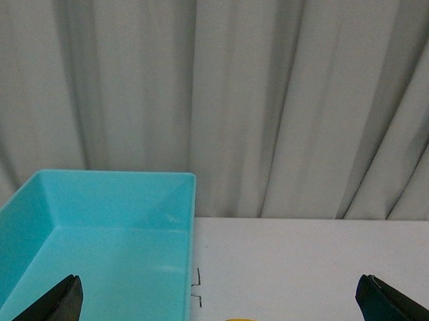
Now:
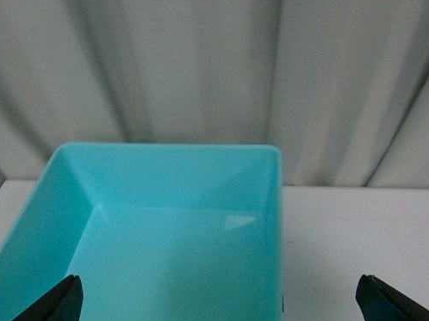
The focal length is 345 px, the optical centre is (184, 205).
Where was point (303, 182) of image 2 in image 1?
[215, 215]
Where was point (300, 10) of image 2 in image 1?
[201, 89]
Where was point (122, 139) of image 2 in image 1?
[85, 168]
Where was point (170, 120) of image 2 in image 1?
[121, 157]
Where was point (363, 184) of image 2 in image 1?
[257, 215]
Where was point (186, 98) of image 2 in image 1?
[133, 141]
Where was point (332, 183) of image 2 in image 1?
[236, 214]
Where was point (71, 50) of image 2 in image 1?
[61, 102]
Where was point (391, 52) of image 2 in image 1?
[254, 118]
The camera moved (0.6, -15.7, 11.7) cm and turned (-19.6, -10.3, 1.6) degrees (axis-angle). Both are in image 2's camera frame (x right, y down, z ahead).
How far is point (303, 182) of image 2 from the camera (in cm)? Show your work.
In image 1: (215, 215)
Lens distortion: small
Without the rotation = (215, 215) rotated by (19.6, 10.3, -1.6) degrees = (282, 89)
Shift in y = 89 - 182 = -93 px
Pixels from centre = 89 - 205 = -116 px
Depth = (focal length * move down - pixels from centre * move ahead) / shift = (345 * (-15.7) - (-116) * 11.7) / (-93) = (-5416.5 - (-1357.2)) / (-93) = -4059.3 / (-93) = 43.6 cm
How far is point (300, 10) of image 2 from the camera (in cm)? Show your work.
In image 1: (201, 89)
Lens distortion: small
Without the rotation = (201, 89) rotated by (19.6, 10.3, -1.6) degrees = (269, -74)
Shift in y = -74 - 10 = -84 px
Pixels from centre = -74 - 205 = -279 px
Depth = (focal length * move down - pixels from centre * move ahead) / shift = (345 * (-15.7) - (-279) * 11.7) / (-84) = (-5416.5 - (-3264.3)) / (-84) = -2152.2 / (-84) = 25.6 cm
